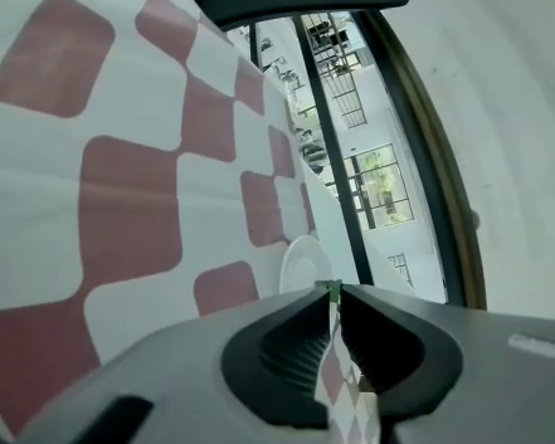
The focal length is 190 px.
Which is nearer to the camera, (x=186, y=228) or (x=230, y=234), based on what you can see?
(x=186, y=228)

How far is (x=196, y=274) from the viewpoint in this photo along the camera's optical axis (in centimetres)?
14.7

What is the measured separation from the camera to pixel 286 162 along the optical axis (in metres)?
0.30

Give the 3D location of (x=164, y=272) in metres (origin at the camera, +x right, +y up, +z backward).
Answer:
(-0.077, -0.035, -0.127)

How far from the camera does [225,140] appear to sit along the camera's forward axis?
0.20 meters

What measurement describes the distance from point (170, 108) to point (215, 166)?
0.07 metres

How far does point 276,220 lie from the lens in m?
0.25

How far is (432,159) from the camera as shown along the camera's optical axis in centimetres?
28.0

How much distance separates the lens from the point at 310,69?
1.404 ft

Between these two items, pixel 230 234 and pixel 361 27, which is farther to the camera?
pixel 361 27

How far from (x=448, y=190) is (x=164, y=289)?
436 millimetres

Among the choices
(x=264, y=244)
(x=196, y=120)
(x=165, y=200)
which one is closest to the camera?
(x=165, y=200)

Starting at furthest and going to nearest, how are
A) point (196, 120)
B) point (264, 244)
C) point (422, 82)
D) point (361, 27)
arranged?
1. point (361, 27)
2. point (422, 82)
3. point (264, 244)
4. point (196, 120)

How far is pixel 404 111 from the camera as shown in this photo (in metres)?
0.30

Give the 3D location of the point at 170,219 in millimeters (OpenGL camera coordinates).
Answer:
(-79, 0, -139)

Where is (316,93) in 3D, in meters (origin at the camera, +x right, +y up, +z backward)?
(0.088, 0.337, -0.426)

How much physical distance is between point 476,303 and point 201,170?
51.8 centimetres

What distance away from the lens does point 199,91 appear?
17.2cm

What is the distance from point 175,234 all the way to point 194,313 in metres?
0.06

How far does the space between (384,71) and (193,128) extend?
442 millimetres

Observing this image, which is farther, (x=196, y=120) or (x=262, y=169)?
(x=262, y=169)

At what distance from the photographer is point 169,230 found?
137 millimetres

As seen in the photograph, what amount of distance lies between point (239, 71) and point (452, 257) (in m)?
0.50
